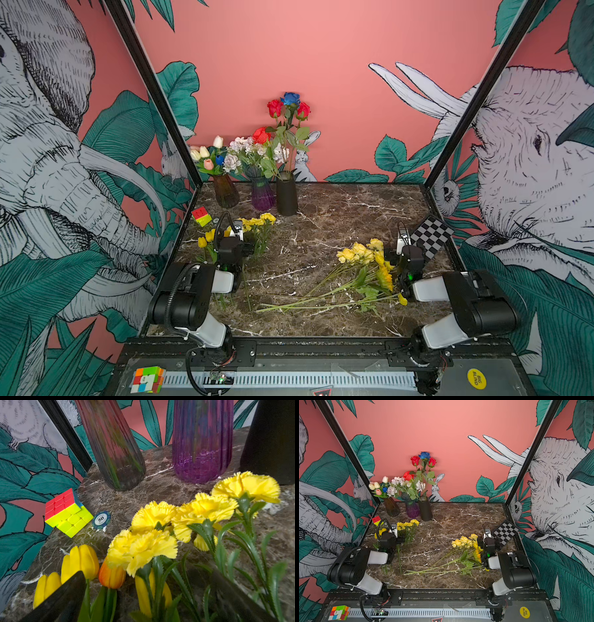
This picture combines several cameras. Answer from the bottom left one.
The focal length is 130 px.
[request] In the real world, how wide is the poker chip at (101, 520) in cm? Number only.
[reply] 3.9
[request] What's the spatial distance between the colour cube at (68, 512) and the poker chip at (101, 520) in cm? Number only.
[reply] 5.8
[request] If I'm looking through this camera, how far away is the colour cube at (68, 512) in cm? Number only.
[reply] 22.2
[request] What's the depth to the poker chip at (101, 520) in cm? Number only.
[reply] 25.1
